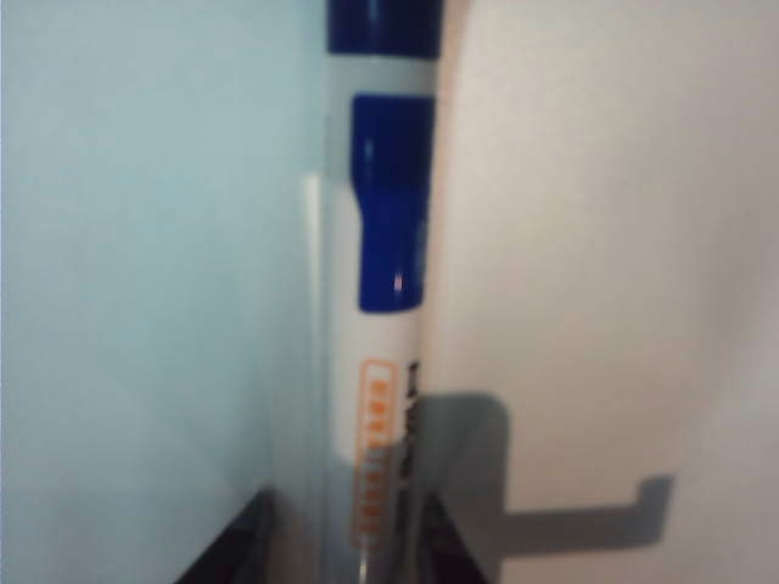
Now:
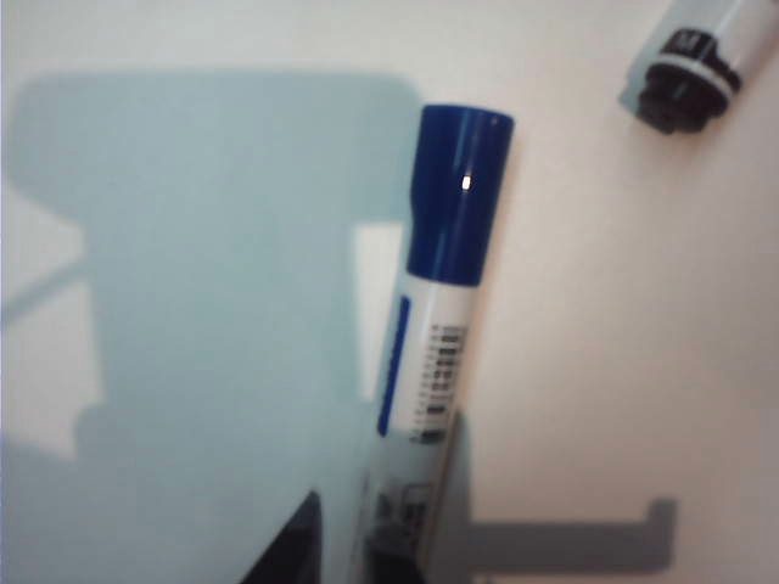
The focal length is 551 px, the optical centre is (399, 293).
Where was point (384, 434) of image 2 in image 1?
moved
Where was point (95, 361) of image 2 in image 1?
out of view
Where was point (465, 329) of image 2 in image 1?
moved
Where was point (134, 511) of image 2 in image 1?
out of view
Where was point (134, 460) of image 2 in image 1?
out of view
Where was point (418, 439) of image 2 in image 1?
moved
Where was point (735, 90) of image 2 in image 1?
out of view
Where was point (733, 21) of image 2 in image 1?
out of view
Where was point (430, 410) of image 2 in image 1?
moved
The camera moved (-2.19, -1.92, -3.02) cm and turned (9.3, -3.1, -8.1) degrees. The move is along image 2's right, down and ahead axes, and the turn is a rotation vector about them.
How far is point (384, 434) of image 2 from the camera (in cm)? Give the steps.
Match in image 1: it moved, so can't triangulate
Estimated depth ~ 10.9 cm
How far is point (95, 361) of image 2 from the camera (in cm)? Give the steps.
Match in image 1: out of view, so can't triangulate
Estimated depth ~ 12.0 cm
